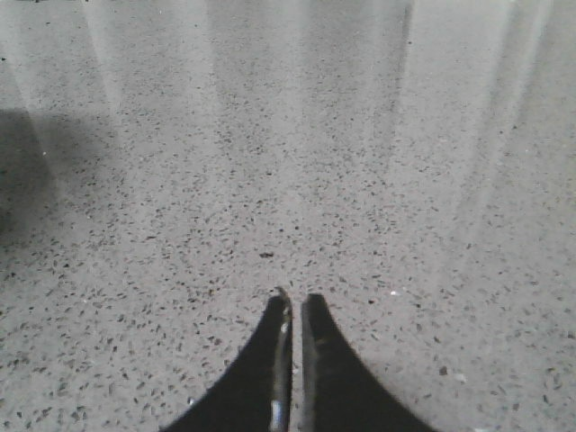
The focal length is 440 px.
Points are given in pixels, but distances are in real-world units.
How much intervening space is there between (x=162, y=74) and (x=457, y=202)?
0.263m

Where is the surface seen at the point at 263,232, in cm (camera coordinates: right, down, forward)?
(-1.3, 1.2, 20.4)

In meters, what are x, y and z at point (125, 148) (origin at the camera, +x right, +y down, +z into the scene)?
(-0.101, -0.035, 0.268)

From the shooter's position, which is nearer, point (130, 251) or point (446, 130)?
point (130, 251)

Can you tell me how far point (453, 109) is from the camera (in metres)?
0.309

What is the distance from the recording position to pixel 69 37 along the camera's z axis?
0.453 metres

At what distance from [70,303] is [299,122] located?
18.0 centimetres

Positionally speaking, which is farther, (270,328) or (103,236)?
(103,236)

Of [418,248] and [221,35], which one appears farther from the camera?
[221,35]

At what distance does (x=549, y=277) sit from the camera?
0.180m

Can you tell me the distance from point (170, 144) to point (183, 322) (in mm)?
141

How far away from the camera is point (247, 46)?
1.397 feet

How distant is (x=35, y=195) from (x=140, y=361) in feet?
0.418

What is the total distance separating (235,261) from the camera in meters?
0.189

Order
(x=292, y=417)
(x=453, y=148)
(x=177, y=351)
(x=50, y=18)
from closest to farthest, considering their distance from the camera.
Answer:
(x=292, y=417) < (x=177, y=351) < (x=453, y=148) < (x=50, y=18)

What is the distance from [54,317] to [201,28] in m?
0.388

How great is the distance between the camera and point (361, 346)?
154 mm

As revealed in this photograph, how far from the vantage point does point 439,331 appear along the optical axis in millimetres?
159

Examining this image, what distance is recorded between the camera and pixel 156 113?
1.009 ft

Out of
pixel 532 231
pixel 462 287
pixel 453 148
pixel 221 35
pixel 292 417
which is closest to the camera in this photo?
pixel 292 417

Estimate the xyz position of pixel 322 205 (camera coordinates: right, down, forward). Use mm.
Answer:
(16, -1, 220)

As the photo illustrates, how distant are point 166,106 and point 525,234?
24.3cm

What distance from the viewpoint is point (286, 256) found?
7.52 inches
